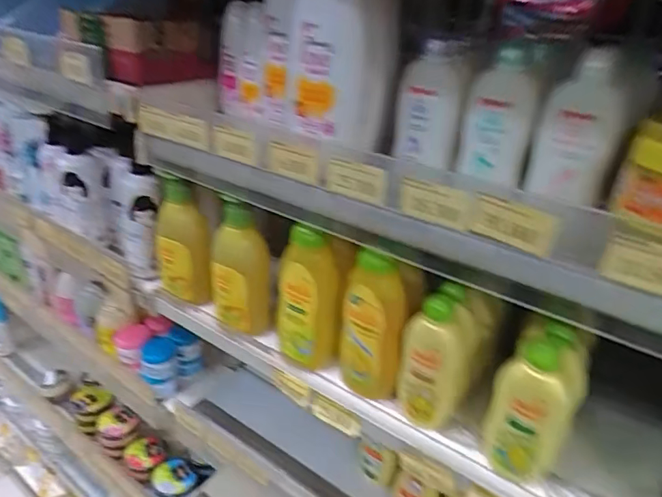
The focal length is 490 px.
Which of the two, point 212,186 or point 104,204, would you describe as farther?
point 104,204

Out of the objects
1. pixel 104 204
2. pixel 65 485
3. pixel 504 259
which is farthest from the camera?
pixel 65 485

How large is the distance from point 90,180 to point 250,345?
343mm

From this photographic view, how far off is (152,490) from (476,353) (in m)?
0.676

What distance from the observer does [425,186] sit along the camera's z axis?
0.342m

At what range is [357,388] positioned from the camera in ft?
1.575

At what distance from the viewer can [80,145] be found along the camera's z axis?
0.697 m

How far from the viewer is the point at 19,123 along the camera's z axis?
0.718 metres

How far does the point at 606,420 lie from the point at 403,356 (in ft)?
0.757

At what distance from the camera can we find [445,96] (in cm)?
38.2

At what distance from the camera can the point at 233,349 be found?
21.62 inches

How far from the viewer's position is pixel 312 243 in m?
0.461

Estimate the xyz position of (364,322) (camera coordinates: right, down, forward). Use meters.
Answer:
(0.031, 0.067, 0.443)

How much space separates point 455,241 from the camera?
349 millimetres

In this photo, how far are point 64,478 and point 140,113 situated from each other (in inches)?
42.22

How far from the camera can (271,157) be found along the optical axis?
426 mm

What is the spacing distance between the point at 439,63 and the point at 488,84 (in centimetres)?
5.0

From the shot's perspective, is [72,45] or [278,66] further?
[72,45]

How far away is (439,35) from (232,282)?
31.1cm

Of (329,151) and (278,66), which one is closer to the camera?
(329,151)

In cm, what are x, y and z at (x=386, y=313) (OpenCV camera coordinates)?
(4.9, 5.7, 43.1)

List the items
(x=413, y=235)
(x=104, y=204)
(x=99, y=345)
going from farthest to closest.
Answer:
(x=99, y=345) > (x=104, y=204) > (x=413, y=235)

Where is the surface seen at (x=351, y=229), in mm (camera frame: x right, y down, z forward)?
(17, -16, 413)
